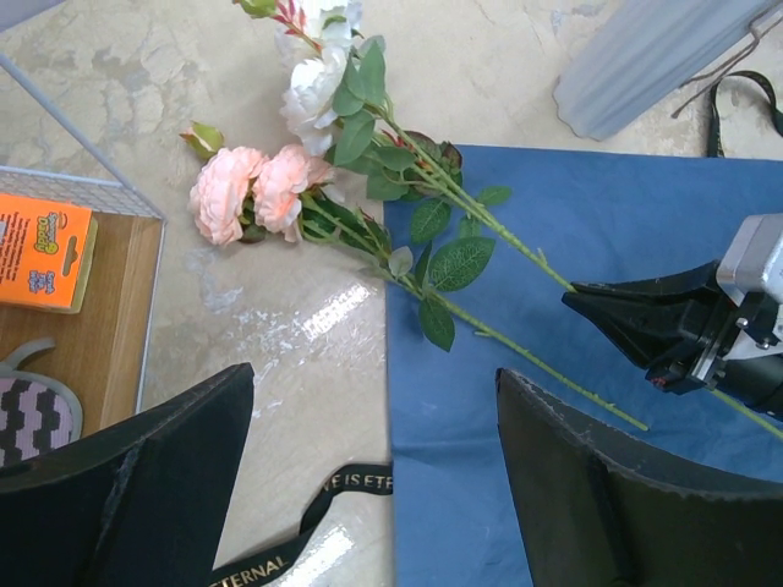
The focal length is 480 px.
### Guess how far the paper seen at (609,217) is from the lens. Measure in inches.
About 18.2in

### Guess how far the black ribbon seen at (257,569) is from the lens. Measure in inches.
About 14.1in

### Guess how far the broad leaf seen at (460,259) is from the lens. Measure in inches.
About 13.3in

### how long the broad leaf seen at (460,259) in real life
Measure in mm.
About 49mm

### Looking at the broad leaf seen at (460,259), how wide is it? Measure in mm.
About 32mm

